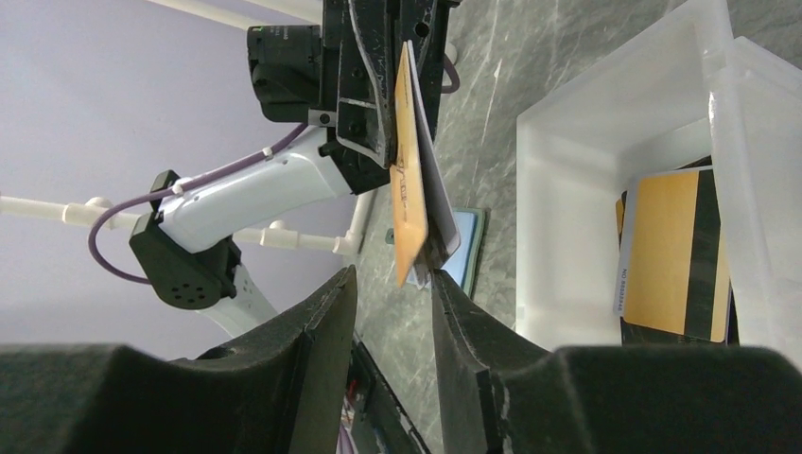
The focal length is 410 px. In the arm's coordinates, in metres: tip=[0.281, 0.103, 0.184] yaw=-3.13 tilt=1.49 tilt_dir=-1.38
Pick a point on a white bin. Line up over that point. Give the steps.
White bin: pixel (688, 95)
Where the gripper would land: (681, 326)
Error right in the image ≈ 0.053 m
Error up in the image ≈ 0.104 m
Image right, in the arm's axes = (cos(yaw), sin(yaw)) = (cos(-3.13), sin(-3.13)) = (-1.000, -0.012)
Image up, in the arm's axes = (-sin(yaw), cos(yaw)) = (0.012, -1.000)
Move = error right * image right + error up * image up = 0.053 * (-1.000, -0.012) + 0.104 * (0.012, -1.000) = (-0.052, -0.105) m
New position = tip + move = (0.281, 0.103) + (-0.052, -0.105) = (0.229, -0.002) m
Length of the move = sqrt((-0.052)^2 + (-0.105)^2) = 0.117 m
Lined up before moving (within 0.02 m)? 0.117 >= 0.02, so no
